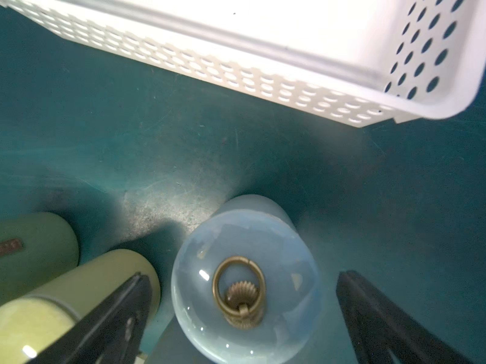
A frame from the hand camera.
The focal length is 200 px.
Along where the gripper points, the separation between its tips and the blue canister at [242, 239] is 17mm.
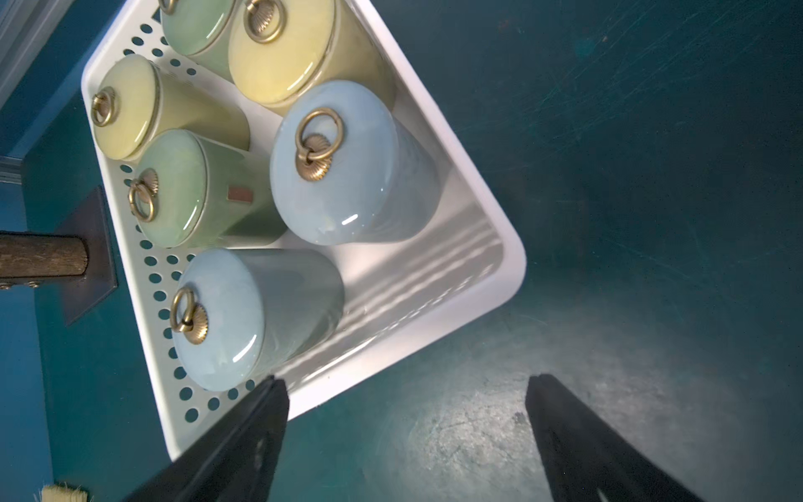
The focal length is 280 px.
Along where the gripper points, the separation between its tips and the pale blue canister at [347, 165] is 80mm.
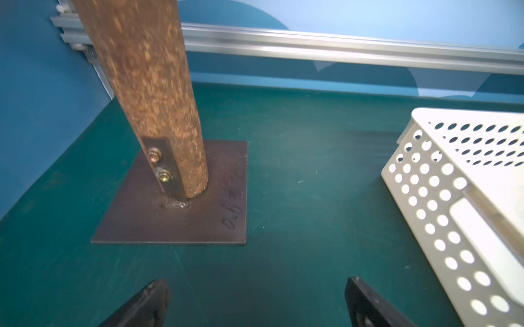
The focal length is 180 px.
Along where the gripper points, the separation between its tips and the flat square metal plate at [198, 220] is 77mm.
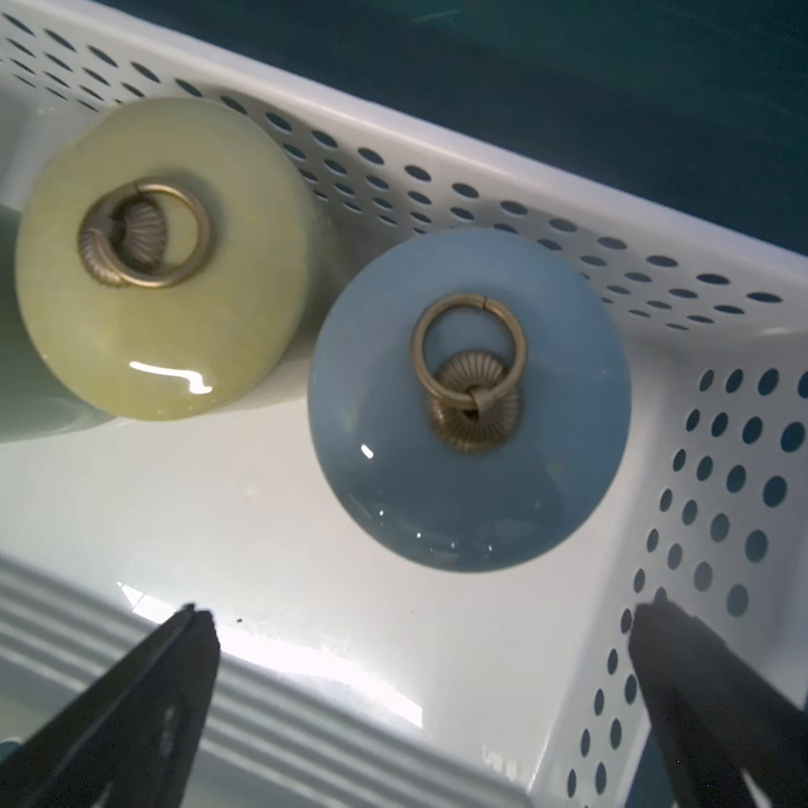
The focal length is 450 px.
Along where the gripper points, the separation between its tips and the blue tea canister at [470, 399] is 20mm.
